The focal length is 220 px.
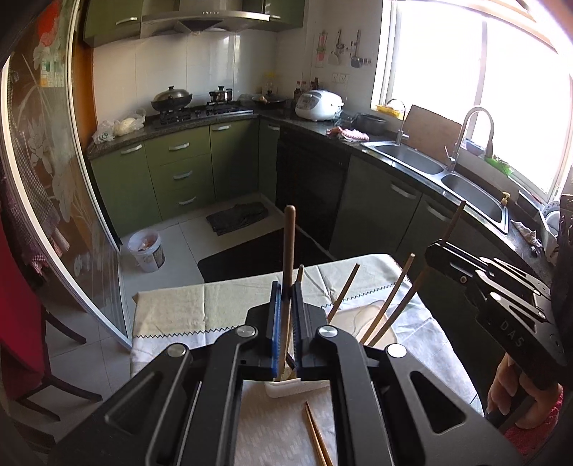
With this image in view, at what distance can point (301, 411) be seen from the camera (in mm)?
248

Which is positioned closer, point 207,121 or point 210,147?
point 207,121

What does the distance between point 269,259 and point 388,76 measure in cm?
157.1

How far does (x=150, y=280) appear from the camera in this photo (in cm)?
120.7

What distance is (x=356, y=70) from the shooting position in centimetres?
121.6

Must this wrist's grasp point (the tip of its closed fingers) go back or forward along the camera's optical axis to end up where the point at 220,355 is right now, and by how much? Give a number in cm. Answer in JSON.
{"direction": "back", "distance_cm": 6.7}

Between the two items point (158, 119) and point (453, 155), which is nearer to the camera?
point (453, 155)

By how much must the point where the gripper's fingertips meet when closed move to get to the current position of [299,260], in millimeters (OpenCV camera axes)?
(90, 127, 1260)

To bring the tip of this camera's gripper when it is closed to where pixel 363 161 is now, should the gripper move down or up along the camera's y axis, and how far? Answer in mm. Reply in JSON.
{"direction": "up", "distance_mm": 371}

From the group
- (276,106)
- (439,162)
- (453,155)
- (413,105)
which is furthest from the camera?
(276,106)

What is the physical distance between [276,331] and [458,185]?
1229mm

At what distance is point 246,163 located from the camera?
5.539 ft

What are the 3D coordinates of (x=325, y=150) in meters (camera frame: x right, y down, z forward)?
(0.214, -0.447, 1.087)

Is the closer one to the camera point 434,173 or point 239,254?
point 434,173

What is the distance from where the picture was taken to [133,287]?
1146mm

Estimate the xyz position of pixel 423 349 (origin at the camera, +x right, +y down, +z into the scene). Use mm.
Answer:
(266, 220, 321)

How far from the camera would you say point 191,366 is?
0.205ft

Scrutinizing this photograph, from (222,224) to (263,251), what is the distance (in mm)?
428

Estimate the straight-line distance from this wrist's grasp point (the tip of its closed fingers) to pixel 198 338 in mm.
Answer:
285

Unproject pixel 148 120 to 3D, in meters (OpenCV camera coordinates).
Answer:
(-1.108, -0.925, 1.353)

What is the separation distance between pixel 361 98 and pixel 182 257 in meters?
1.703

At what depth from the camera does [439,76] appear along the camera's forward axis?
0.855 meters

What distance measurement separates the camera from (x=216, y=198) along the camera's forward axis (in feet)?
5.657

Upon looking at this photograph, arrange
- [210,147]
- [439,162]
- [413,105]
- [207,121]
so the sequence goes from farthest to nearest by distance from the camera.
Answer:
[210,147] → [207,121] → [413,105] → [439,162]

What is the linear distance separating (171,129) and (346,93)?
1.279m

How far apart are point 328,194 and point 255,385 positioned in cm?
107.6

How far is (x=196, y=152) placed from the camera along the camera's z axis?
1377 millimetres
